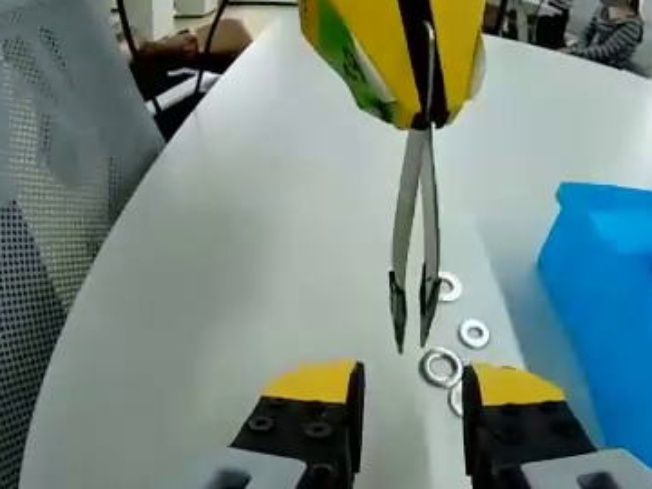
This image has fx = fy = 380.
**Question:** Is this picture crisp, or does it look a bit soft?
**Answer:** It looks a bit soft, with fine details slightly blurred.

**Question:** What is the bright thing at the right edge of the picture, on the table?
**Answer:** A blue object, perhaps a bin or box

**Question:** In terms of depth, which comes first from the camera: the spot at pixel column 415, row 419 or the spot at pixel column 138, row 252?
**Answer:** spot at pixel column 415, row 419

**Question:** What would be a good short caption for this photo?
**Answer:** Tweezers over metal washers on a white table

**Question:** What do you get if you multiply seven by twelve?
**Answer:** Seven times twelve is eighty-four.

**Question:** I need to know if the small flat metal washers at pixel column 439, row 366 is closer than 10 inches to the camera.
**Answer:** Yep.

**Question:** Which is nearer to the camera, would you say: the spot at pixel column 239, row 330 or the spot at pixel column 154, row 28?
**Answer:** spot at pixel column 239, row 330

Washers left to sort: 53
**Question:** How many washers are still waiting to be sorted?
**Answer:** There are 53 washers left to sort.

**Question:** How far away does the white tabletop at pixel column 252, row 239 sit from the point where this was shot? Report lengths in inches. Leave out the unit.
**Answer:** 8

